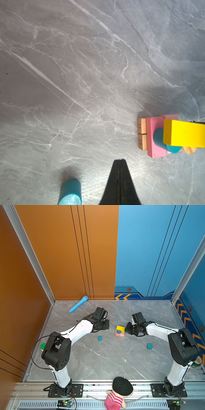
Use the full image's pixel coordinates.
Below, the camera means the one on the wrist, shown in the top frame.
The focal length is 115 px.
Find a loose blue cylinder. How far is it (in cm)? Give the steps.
Pixel: (69, 191)
Edge pixels: (60, 191), (81, 191)
Size in the image = 81 - 60 = 21 px
Actual size ≈ 2.7 cm
Distance from the camera = focal length × actual size / size in the image = 115 × 2.7 / 21 = 14.8 cm
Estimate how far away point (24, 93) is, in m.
0.16
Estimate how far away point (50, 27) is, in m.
0.18
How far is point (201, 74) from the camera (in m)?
0.28
